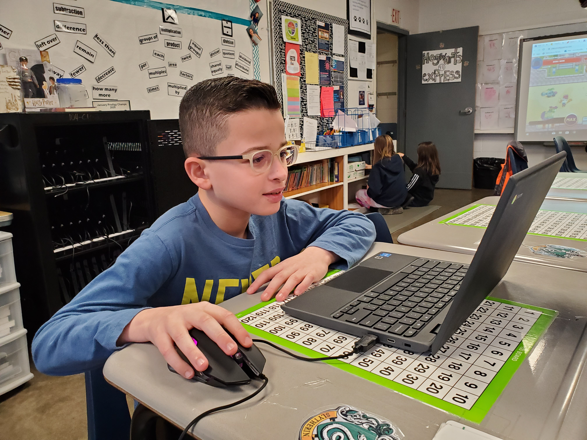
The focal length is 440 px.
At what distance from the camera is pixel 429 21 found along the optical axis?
6289 millimetres

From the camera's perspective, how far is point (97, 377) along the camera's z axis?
2.61 ft

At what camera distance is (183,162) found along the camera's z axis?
2584 mm

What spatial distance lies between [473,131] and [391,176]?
2128mm

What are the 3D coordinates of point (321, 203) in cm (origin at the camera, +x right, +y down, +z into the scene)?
(29, -17, 452)

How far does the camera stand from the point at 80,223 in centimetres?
233

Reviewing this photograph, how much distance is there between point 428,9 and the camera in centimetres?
625

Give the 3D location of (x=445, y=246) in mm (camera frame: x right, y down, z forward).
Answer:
(403, 70, 1154)

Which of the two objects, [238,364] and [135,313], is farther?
[135,313]

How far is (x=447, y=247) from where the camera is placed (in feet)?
3.77

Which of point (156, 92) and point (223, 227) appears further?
point (156, 92)

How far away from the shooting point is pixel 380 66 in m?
6.57

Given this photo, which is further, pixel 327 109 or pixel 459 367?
pixel 327 109

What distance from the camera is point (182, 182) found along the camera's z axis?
8.29ft

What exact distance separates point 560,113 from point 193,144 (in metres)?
5.86

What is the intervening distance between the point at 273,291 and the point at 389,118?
6.20m

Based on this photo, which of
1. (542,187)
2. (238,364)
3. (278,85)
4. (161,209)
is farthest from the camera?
(278,85)

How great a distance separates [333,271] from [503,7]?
615 cm

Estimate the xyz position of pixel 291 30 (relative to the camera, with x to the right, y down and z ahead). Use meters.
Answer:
(-0.02, -1.71, 3.91)

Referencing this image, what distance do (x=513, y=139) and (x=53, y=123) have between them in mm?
5709

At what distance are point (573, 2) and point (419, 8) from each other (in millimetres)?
1949

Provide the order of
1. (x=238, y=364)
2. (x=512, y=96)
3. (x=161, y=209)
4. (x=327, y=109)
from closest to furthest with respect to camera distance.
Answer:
1. (x=238, y=364)
2. (x=161, y=209)
3. (x=327, y=109)
4. (x=512, y=96)

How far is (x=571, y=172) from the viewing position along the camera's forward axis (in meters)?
2.86
